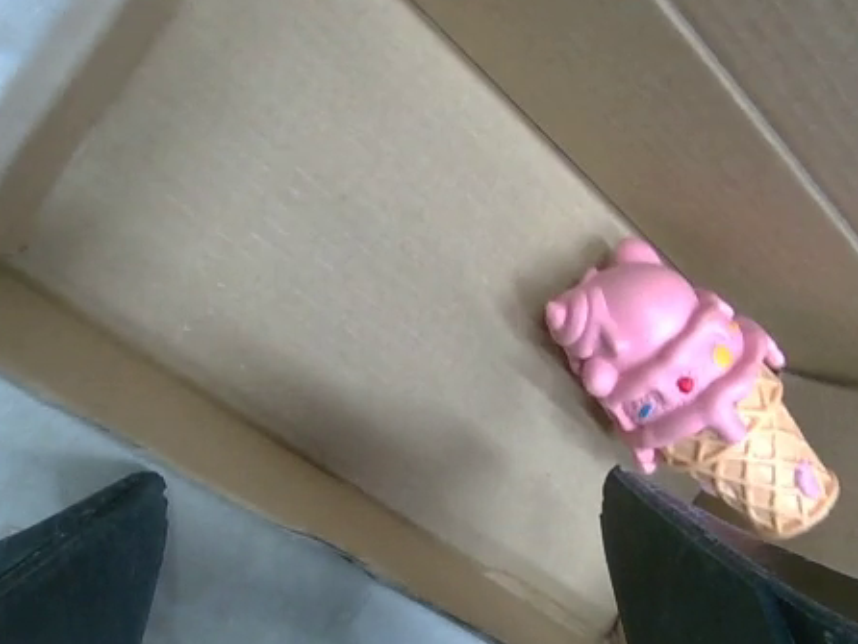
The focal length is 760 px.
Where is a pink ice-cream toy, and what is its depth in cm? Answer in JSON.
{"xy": [660, 348], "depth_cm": 15.7}
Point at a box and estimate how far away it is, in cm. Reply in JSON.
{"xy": [266, 222], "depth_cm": 15.1}
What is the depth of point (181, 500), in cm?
15.6
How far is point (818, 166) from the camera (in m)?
0.133
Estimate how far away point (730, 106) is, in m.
0.130
